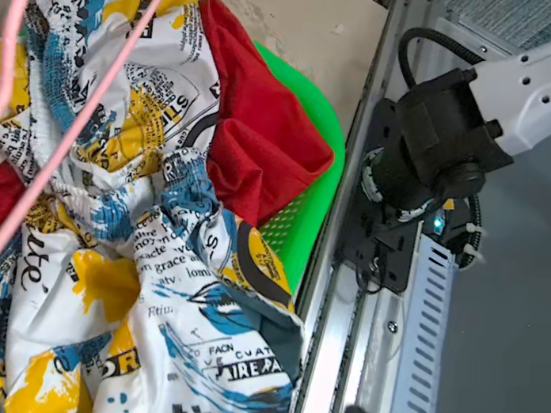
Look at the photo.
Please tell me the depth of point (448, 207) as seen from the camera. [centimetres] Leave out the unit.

56.8

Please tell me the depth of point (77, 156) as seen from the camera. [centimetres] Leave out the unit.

32.1

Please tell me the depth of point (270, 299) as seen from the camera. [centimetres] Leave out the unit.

36.0

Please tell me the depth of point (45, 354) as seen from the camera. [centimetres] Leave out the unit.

29.2

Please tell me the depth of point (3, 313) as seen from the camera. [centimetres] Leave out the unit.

29.7

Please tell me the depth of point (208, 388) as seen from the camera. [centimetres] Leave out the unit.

30.5

